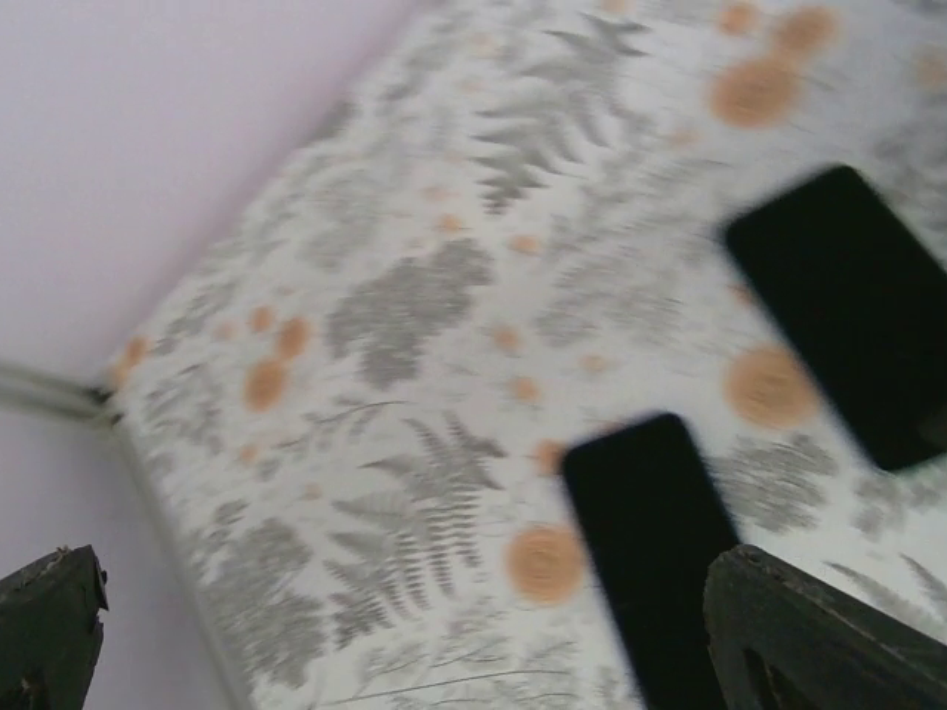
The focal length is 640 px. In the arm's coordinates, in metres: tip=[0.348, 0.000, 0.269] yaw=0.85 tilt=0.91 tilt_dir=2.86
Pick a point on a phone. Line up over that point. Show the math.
Phone: pixel (907, 355)
Going straight down, the gripper lands at: (664, 590)
Offset right in the image ≈ 0.117 m
Offset up in the image ≈ 0.097 m
Image right, in the arm's axes = (cos(yaw), sin(yaw)) = (cos(0.85), sin(0.85)) = (0.660, 0.751)
Image up, in the arm's axes = (-sin(yaw), cos(yaw)) = (-0.751, 0.660)
Move = offset right × image right + offset up × image up = 0.117 × (0.660, 0.751) + 0.097 × (-0.751, 0.660) = (0.004, 0.152) m
Target = tip + move = (0.348, 0.000) + (0.004, 0.152) = (0.352, 0.152) m
Length of the move = √(0.004² + 0.152²) = 0.152 m
Lined up to begin with (within 0.02 m)? 0.152 ≥ 0.02, so no
